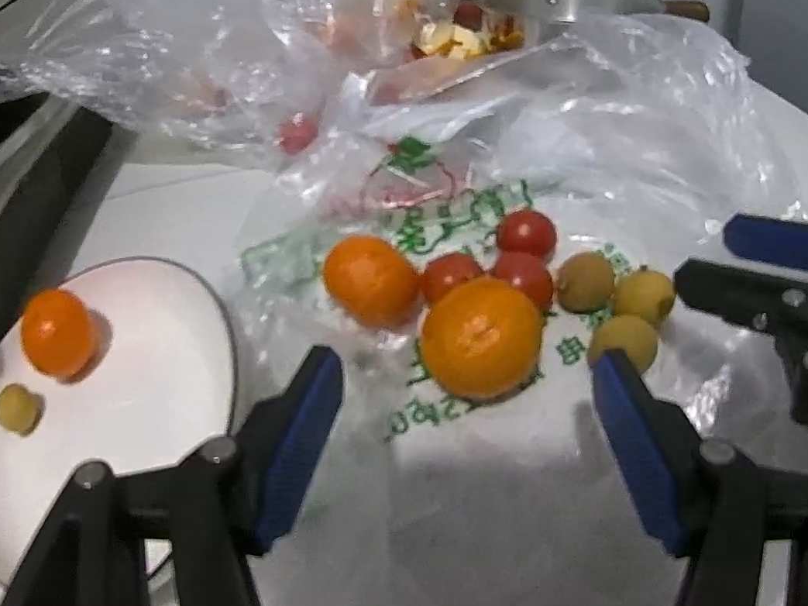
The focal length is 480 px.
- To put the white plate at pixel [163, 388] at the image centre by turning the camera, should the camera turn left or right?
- Left
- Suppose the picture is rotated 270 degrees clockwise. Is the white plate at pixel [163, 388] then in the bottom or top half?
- Bottom
